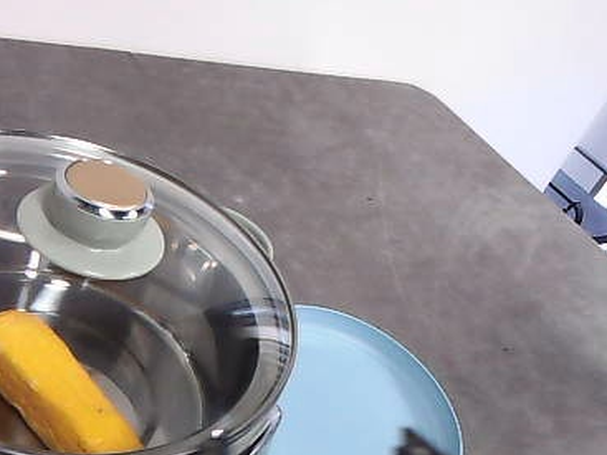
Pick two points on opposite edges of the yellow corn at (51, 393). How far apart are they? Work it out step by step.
Real size ~ 3.8 cm
Edges: (25, 418), (81, 366)
Size in the image = sqrt((81 - 25)**2 + (418 - 366)**2) = 76 px
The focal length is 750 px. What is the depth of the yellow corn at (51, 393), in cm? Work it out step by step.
Distance = focal length * real size / size in the image = 750 * 3.8 / 76 = 37.5 cm
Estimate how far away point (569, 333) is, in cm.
82.9
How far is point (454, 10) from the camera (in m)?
1.167
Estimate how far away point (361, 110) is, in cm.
105.6
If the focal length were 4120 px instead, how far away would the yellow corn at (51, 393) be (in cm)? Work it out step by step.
Distance = focal length * real size / size in the image = 4120 * 3.8 / 76 = 206.0 cm
